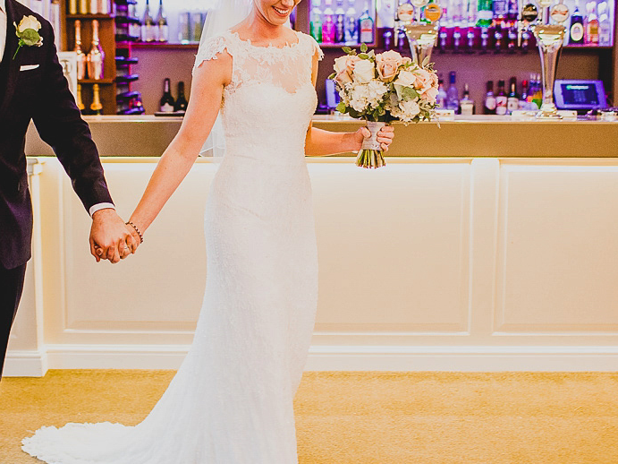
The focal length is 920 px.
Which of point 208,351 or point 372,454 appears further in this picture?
point 372,454

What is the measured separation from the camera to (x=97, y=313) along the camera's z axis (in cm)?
451

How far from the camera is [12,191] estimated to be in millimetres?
2402

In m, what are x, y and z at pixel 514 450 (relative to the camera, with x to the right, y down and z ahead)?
(0.78, 0.83, 3.56)

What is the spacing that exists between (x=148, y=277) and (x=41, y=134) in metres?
1.99

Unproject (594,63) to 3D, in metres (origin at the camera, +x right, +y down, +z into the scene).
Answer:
(2.49, -1.48, 8.13)

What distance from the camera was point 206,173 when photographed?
171 inches

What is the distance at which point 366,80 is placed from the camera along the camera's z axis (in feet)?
10.2

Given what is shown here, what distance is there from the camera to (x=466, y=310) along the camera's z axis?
4541 mm

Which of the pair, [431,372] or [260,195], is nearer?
[260,195]

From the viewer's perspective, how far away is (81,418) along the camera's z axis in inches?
149

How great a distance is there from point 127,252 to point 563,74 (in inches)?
252

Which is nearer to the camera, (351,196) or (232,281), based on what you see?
(232,281)

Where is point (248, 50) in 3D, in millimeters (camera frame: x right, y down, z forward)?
(-184, -546, 2748)

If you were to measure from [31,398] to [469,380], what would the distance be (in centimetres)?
205

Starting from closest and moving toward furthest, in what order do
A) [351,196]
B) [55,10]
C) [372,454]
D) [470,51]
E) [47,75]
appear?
[47,75]
[372,454]
[351,196]
[55,10]
[470,51]

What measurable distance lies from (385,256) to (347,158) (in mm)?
510

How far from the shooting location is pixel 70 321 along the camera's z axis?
14.8ft

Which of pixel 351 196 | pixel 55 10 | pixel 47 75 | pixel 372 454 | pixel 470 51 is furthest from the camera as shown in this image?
pixel 470 51

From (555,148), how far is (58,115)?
8.60 ft

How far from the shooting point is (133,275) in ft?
14.7

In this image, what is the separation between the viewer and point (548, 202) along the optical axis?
447cm

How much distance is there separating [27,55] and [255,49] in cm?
69
